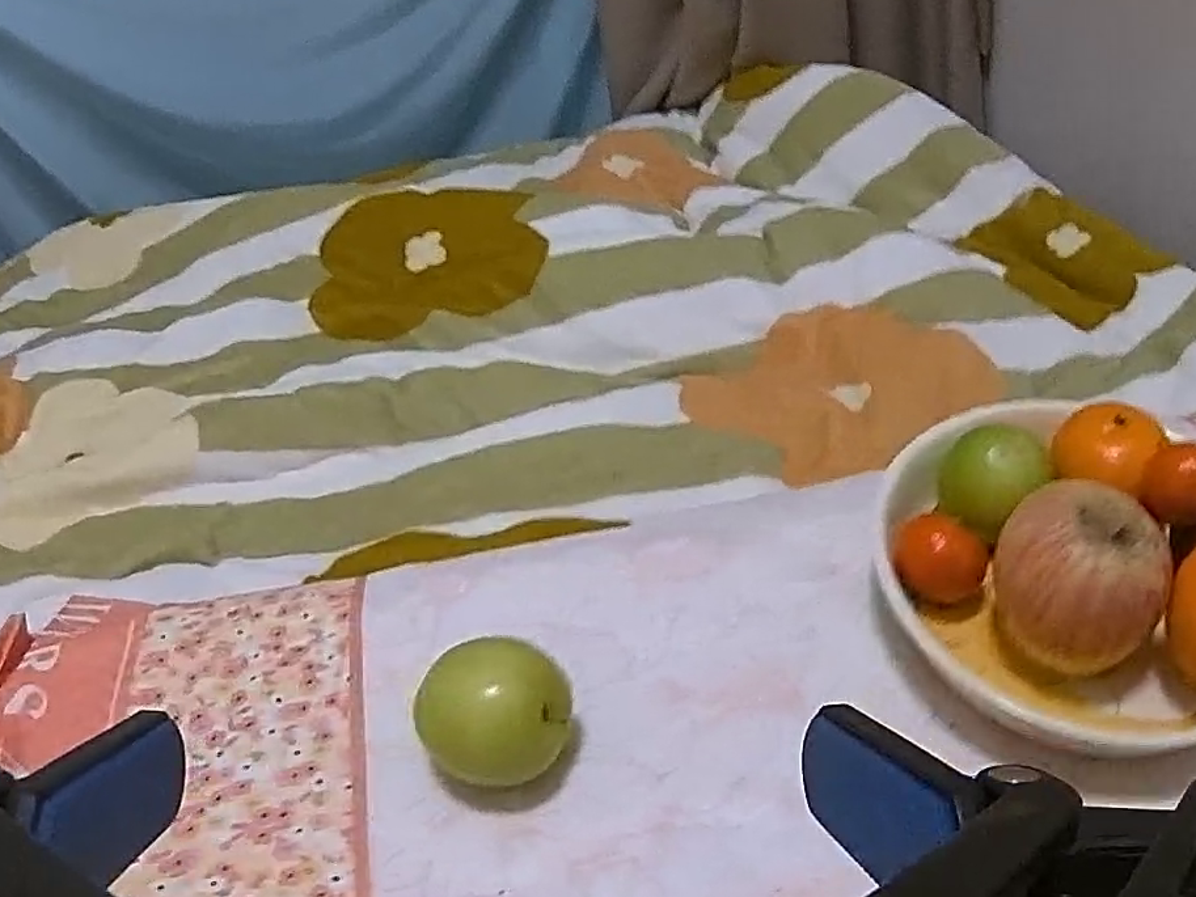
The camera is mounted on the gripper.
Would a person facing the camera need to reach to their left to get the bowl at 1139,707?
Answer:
Yes.
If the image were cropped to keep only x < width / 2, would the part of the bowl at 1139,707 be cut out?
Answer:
Yes.
